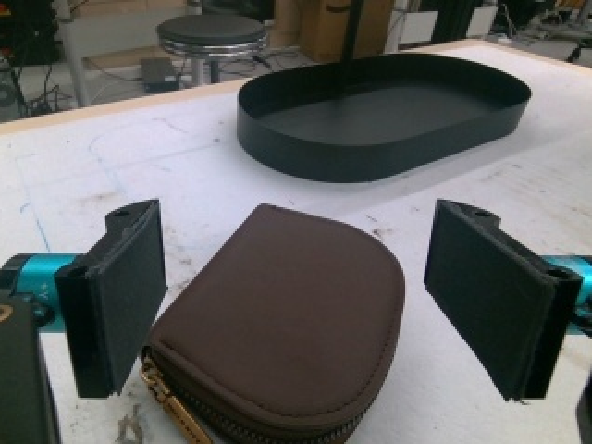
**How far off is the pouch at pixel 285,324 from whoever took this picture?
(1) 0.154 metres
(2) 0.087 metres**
1

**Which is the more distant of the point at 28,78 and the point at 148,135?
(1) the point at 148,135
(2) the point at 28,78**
2

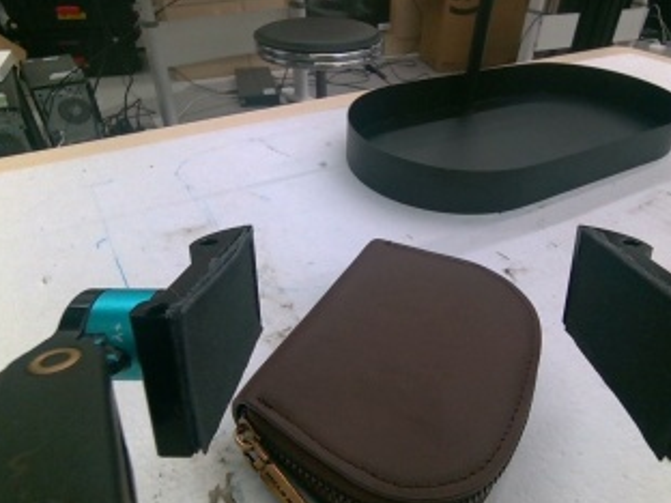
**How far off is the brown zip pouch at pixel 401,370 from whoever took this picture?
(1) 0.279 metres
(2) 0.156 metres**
2

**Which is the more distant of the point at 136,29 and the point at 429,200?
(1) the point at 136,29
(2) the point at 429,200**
1

